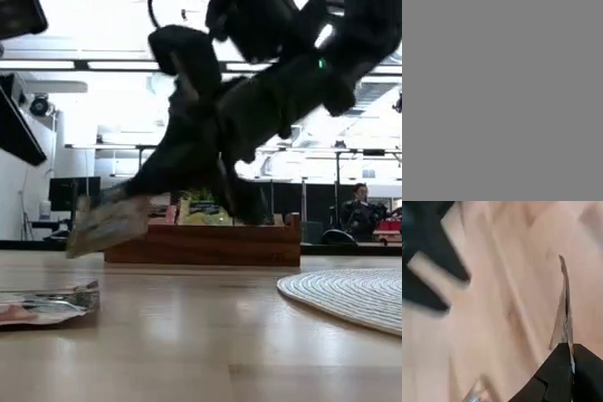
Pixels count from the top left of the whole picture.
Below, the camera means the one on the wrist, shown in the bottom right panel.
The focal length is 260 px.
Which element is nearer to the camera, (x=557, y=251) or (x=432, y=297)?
(x=432, y=297)

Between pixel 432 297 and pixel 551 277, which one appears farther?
pixel 551 277

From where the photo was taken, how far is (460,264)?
143mm

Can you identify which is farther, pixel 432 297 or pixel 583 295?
pixel 583 295

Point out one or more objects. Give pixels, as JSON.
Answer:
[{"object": "tea packet", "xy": [564, 312]}]

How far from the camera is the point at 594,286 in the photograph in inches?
7.14

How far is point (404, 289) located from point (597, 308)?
0.391 feet

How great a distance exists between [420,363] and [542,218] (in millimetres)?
227

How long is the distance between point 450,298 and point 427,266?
11.1cm

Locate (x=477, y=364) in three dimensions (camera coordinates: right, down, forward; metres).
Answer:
(-0.023, 0.060, 0.256)

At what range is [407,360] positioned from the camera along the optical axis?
0.372 meters

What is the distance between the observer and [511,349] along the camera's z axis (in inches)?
8.93

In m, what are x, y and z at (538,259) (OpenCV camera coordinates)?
(0.033, -0.038, 0.236)

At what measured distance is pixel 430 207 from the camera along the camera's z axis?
157mm

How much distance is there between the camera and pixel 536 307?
21.9 centimetres

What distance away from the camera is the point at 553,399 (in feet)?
0.194

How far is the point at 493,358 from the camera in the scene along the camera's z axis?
241 millimetres

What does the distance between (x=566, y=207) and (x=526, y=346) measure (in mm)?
127
